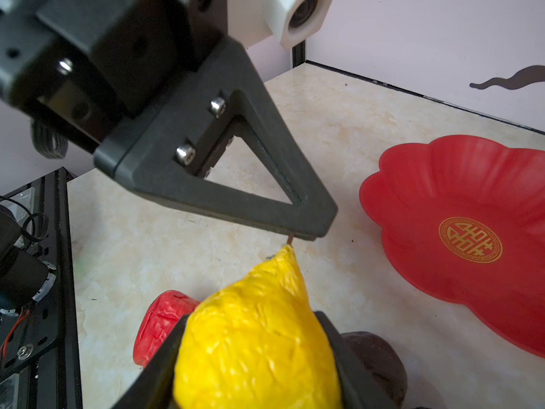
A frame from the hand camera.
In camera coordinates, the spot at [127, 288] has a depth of 30 cm.
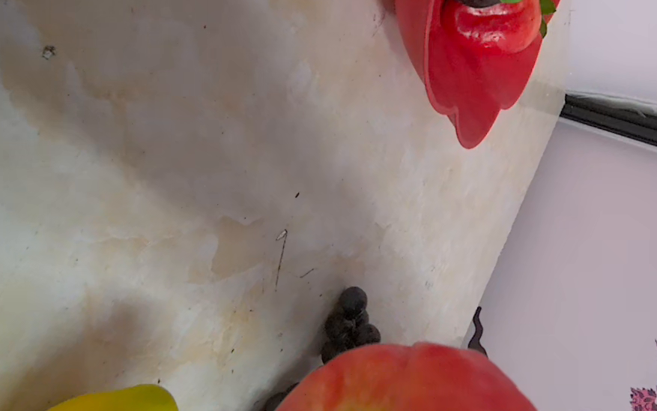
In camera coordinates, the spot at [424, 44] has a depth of 22 cm.
